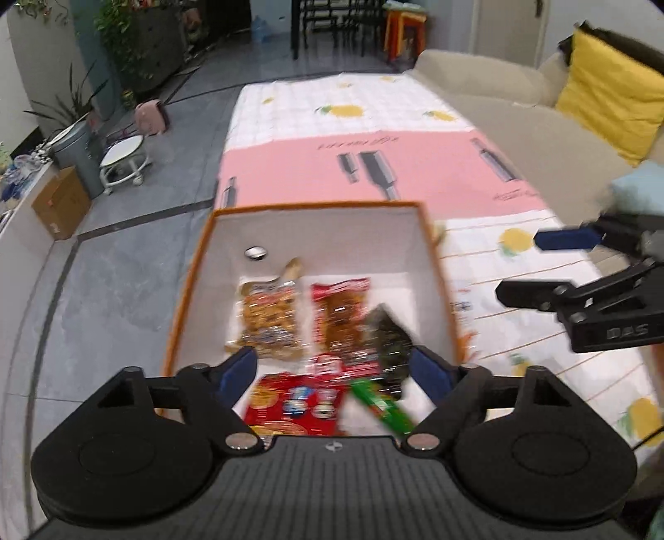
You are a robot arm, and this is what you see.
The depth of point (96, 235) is one thousand forty-four millimetres.
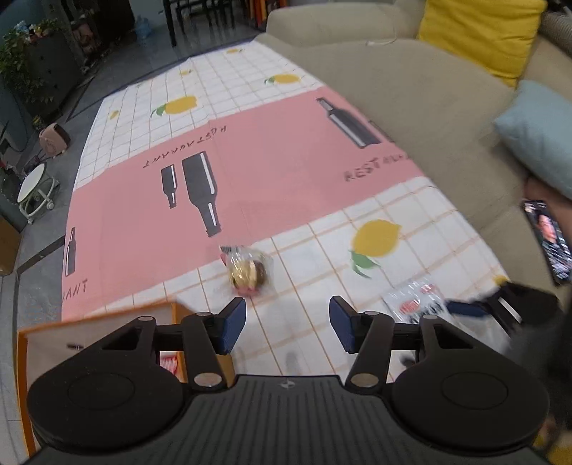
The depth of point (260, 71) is five hundred fifty-five millimetres.
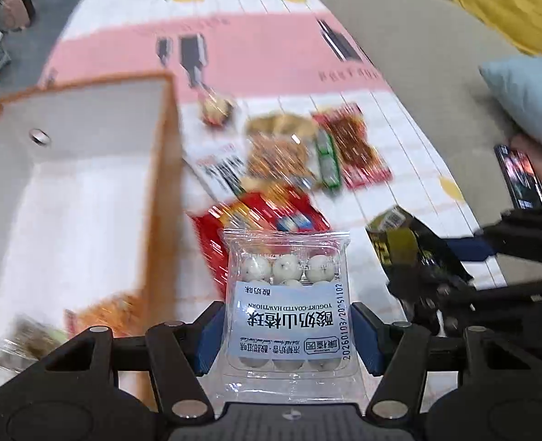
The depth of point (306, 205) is three hundred twenty millimetres.
